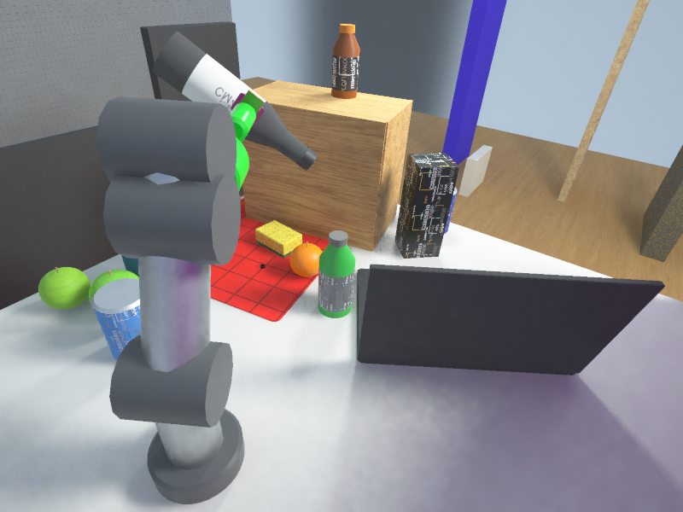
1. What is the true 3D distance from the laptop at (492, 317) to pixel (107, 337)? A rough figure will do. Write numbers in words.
Fifty-three centimetres
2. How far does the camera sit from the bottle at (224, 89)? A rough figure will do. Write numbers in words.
Fifty-one centimetres
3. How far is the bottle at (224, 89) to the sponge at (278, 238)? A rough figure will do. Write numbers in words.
Thirty-six centimetres
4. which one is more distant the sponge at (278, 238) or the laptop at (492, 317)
The sponge
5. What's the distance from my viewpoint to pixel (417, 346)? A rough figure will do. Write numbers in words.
Fifty-seven centimetres
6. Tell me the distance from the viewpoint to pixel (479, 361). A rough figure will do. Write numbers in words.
Sixty centimetres
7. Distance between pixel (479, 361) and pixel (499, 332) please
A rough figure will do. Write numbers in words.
Eight centimetres
